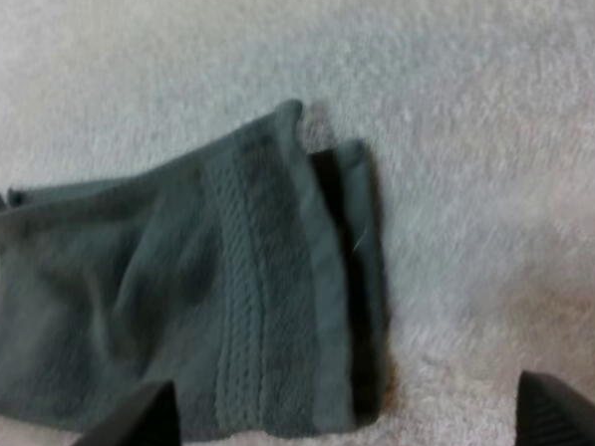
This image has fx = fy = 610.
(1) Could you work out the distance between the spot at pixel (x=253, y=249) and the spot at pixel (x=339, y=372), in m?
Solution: Approximately 0.073 m.
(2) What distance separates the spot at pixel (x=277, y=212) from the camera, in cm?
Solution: Roughly 28.3 cm.
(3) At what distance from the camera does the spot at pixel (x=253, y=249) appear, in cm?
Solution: The depth is 28.8 cm.
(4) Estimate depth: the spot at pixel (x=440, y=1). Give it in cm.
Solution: Its depth is about 25.2 cm.
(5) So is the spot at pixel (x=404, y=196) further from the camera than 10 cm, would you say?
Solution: yep
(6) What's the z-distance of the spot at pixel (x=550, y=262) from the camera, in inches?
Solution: 8.5 in from the camera.
